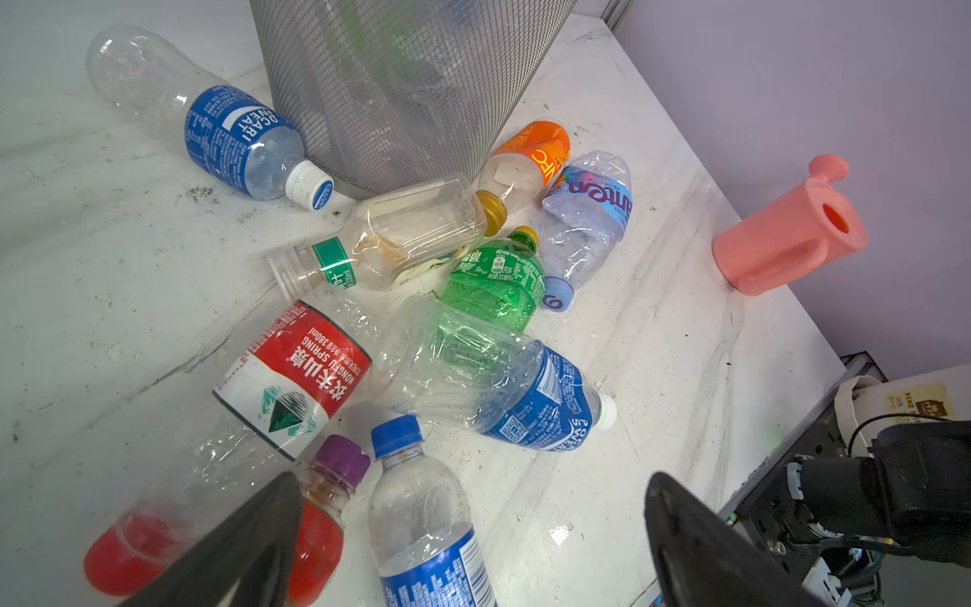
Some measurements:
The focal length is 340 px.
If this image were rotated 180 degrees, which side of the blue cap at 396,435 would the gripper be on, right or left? left
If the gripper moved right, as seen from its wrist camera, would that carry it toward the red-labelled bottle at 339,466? no
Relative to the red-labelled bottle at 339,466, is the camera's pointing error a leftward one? no
